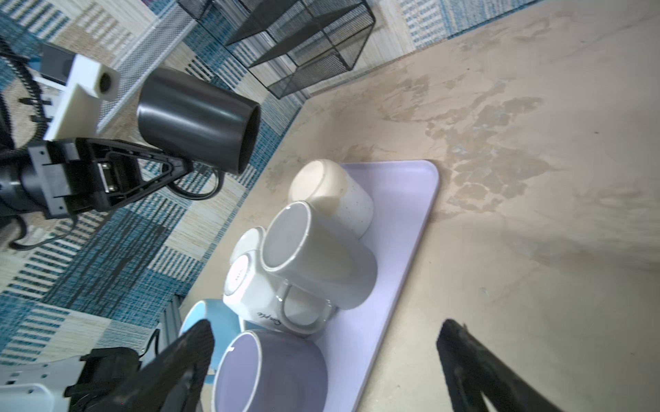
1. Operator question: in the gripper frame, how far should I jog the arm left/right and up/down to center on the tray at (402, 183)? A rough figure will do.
Aligning the claw with the tray at (402, 183) in the gripper frame takes 0.11 meters to the right and 0.03 meters down.
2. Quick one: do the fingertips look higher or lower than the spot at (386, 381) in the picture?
The fingertips are higher in the picture.
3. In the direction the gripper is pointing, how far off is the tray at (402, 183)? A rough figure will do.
Estimated 0.23 meters.
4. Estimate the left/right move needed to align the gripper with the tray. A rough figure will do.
0.11 meters to the right to line up with the tray.
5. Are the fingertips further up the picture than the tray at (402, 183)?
No.
